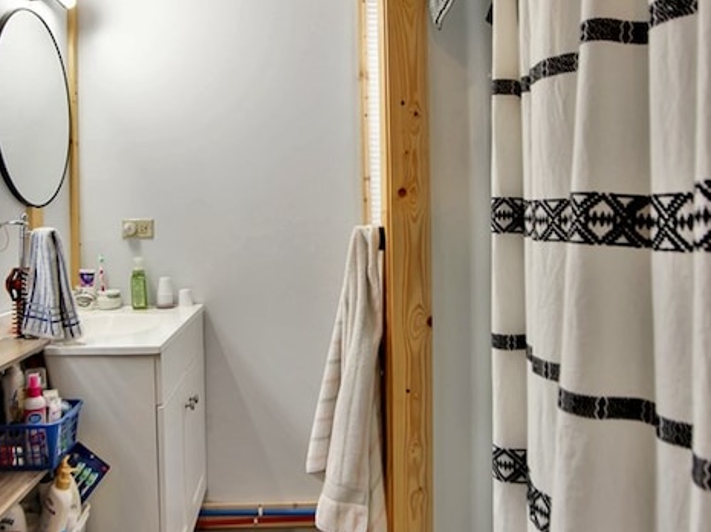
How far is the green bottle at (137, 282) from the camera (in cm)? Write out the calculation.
Endpoints: (137, 260), (140, 310)
Physical size ≈ 19.9 cm
Size in pixels = √((140 − 137)² + (310 − 260)²) = 50 px
Focal length ≈ 590 px
Distance = focal length × physical size ÷ size in pixels = 590 × 19.9 ÷ 50 = 234.8 cm
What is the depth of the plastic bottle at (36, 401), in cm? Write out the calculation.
Endpoints: (33, 370), (36, 426)
Physical size ≈ 14.0 cm
Size in pixels = √((36 − 33)² + (426 − 370)²) = 56 px
Distance = focal length × physical size ÷ size in pixels = 590 × 14.0 ÷ 56 = 147.5 cm
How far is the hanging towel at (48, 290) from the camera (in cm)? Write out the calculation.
Endpoints: (55, 229), (46, 339)
Physical size ≈ 31.1 cm
Size in pixels = √((55 − 46)² + (339 − 229)²) = 110 px
Distance = focal length × physical size ÷ size in pixels = 590 × 31.1 ÷ 110 = 166.8 cm
